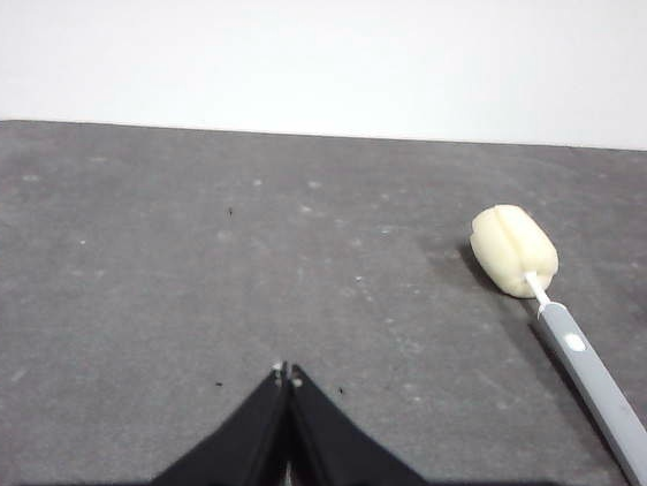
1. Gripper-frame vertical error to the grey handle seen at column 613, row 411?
down 98 millimeters
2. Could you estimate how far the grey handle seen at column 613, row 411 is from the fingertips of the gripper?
241 millimeters
